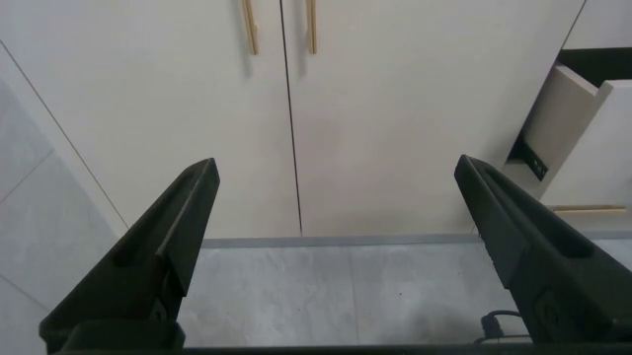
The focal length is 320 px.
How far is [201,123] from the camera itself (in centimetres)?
54.8

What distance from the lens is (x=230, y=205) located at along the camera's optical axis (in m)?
0.69

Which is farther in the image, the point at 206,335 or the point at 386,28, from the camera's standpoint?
the point at 206,335

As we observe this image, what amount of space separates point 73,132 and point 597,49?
0.85m

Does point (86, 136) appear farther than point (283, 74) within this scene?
Yes

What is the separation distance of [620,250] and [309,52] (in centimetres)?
97.7

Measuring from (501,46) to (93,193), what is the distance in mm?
783

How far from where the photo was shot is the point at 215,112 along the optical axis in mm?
533

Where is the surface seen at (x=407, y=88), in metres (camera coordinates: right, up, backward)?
(0.148, 0.147, -0.504)

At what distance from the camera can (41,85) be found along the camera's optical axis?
1.641ft

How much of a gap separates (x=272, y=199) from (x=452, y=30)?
1.446ft

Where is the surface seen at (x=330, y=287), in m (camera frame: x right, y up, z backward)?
(0.043, -0.258, -0.785)

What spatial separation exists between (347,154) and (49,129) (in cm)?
52.2

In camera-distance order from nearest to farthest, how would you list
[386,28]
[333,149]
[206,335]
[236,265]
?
[386,28]
[333,149]
[206,335]
[236,265]

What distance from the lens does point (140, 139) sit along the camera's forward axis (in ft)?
1.87

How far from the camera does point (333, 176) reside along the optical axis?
633 mm

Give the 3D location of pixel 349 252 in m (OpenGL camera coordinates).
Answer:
(0.096, -0.188, -0.852)

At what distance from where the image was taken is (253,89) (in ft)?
1.65

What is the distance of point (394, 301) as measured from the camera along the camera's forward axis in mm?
754

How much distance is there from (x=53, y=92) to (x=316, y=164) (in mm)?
442

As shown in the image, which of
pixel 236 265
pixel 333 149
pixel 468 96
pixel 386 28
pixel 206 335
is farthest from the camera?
pixel 236 265

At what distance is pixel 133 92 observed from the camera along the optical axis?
508mm
